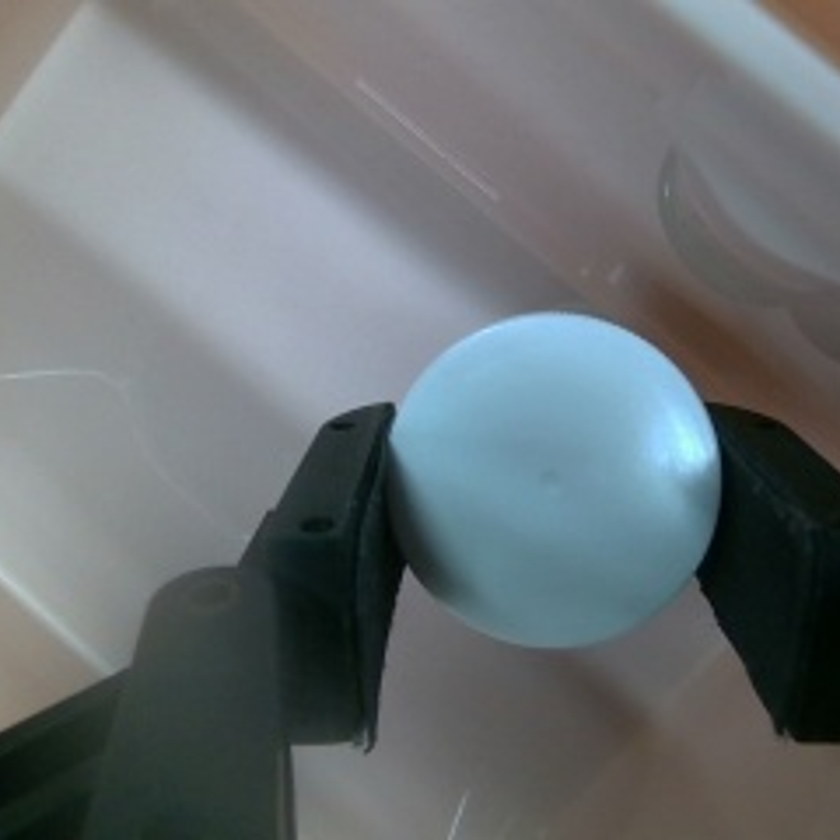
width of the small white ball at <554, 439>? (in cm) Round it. 4
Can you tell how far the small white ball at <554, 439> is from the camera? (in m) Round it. 0.09
